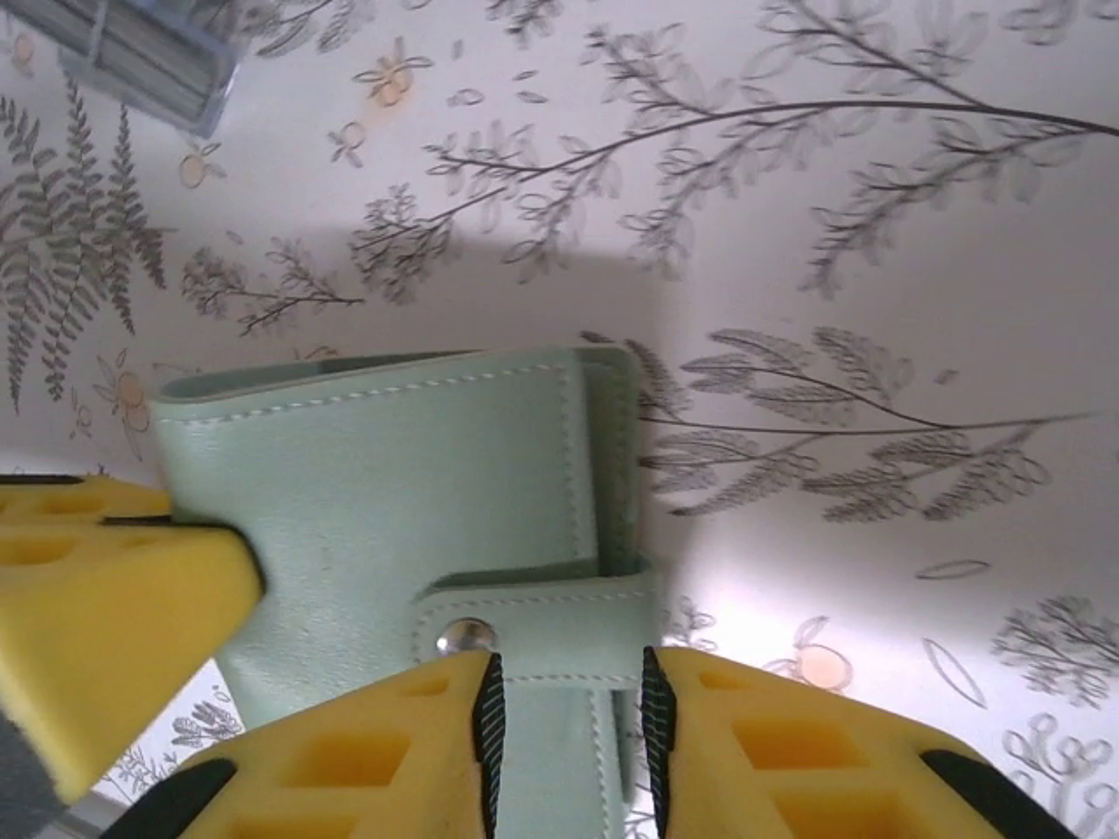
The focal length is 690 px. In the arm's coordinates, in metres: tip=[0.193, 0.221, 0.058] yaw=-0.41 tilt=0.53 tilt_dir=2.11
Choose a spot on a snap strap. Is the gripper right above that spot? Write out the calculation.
Snap strap: at (560, 633)
Spot straight below the gripper: (650, 593)
Gap right in the image ≈ -0.015 m
Gap up in the image ≈ -0.008 m
Image right, in the arm's axes = (cos(yaw), sin(yaw)) = (cos(-0.41), sin(-0.41)) = (0.917, -0.399)
Image up, in the arm's axes = (-sin(yaw), cos(yaw)) = (0.399, 0.917)
Move = gap right * image right + gap up * image up = -0.015 * (0.917, -0.399) + (-0.008) * (0.399, 0.917) = (-0.017, -0.001) m
Target = tip + move = (0.193, 0.221) + (-0.017, -0.001) = (0.176, 0.220) m
Distance to move = sqrt((-0.017)^2 + (-0.001)^2) = 0.017 m
Lined up (within 0.02 m)? 0.017 < 0.02, so yes
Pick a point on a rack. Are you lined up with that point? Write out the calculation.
Rack: at (132, 62)
Spot straight below the gripper: (650, 593)
Gap right in the image ≈ -0.136 m
Gap up in the image ≈ 0.114 m
Image right, in the arm's axes = (cos(yaw), sin(yaw)) = (cos(-0.41), sin(-0.41)) = (0.917, -0.399)
Image up, in the arm's axes = (-sin(yaw), cos(yaw)) = (0.399, 0.917)
Move = gap right * image right + gap up * image up = -0.136 * (0.917, -0.399) + 0.114 * (0.399, 0.917) = (-0.079, 0.159) m
Target = tip + move = (0.193, 0.221) + (-0.079, 0.159) = (0.114, 0.380) m
Distance to move = sqrt((-0.079)^2 + 0.159^2) = 0.178 m
Lined up (within 0.02 m)? 0.178 >= 0.02, so no
